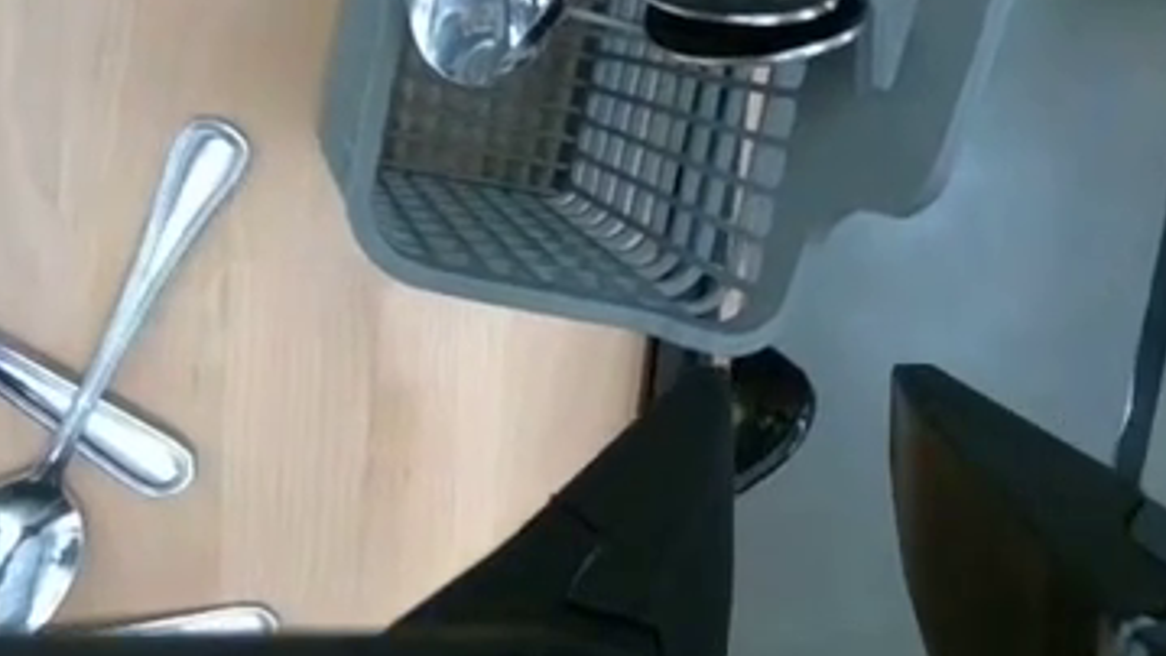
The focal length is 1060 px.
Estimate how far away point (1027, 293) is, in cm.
163.8
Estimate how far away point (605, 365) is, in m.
0.399
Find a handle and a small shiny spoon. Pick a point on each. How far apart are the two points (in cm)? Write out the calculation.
Handle: at (206, 160), depth: about 32.5 cm
Small shiny spoon: at (4, 553), depth: about 31.3 cm
Gap in the image plane: about 13.1 cm
Depth gap = 32.5 - 31.3 = 1.2 cm
Total distance = sqrt(gap in the image plane^2 + depth gap^2) = sqrt(13.1^2 + 1.2^2) = 13.2 cm
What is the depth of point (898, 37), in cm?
20.9
